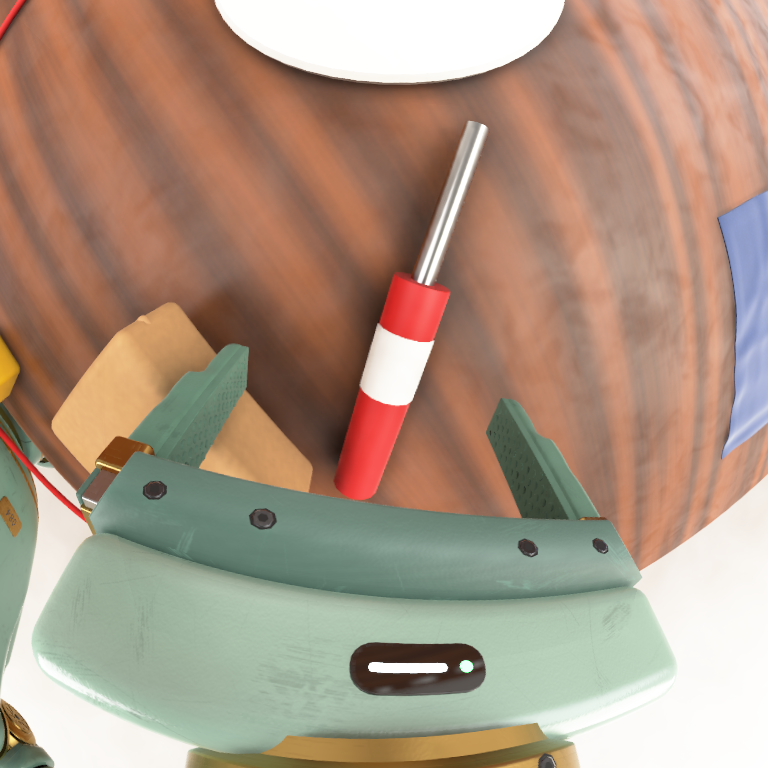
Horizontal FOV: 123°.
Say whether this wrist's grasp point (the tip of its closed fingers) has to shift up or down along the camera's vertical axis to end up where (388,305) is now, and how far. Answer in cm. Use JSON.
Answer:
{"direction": "up", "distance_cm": 4.0}

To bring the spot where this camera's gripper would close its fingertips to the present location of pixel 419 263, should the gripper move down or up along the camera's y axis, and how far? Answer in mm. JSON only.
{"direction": "up", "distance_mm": 58}

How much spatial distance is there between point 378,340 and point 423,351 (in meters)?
0.02

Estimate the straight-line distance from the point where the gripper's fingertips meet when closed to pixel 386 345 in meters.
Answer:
0.03

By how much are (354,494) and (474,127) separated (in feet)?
0.67

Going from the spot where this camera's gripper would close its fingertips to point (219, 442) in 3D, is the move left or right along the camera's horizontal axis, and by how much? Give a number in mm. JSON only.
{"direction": "left", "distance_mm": 63}

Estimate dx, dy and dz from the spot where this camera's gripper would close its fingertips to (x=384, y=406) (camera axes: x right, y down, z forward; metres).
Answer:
(0.004, 0.008, 0.025)

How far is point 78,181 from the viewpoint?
0.13 metres

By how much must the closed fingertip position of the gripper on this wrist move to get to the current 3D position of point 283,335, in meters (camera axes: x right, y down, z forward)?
(-0.051, -0.030, 0.035)

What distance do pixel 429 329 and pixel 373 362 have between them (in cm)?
3.2

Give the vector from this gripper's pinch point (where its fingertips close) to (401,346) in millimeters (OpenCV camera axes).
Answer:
(12, -21, 10)

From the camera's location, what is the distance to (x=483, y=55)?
110 mm

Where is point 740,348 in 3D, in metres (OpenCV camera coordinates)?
(0.302, -0.030, 0.195)

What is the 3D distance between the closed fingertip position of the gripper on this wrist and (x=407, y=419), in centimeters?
6.8

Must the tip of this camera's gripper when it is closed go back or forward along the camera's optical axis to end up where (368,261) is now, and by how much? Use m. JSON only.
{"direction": "forward", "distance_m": 0.019}

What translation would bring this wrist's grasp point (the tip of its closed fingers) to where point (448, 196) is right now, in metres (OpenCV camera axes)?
(0.032, -0.086, -0.012)

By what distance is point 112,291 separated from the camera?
169 millimetres

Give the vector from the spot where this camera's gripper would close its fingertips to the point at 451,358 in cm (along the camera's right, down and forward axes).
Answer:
(4.2, -1.8, 4.5)

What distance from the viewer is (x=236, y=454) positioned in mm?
140

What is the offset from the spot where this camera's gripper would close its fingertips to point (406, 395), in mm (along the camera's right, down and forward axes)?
(15, 2, 25)
